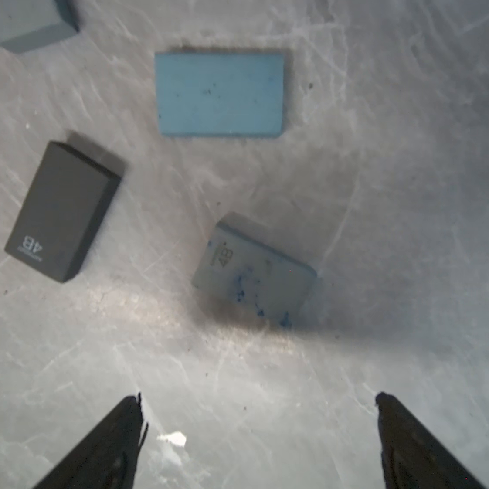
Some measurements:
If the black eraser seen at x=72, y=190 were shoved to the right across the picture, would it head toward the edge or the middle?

the middle

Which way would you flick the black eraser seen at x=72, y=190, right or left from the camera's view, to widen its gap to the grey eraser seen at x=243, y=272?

left

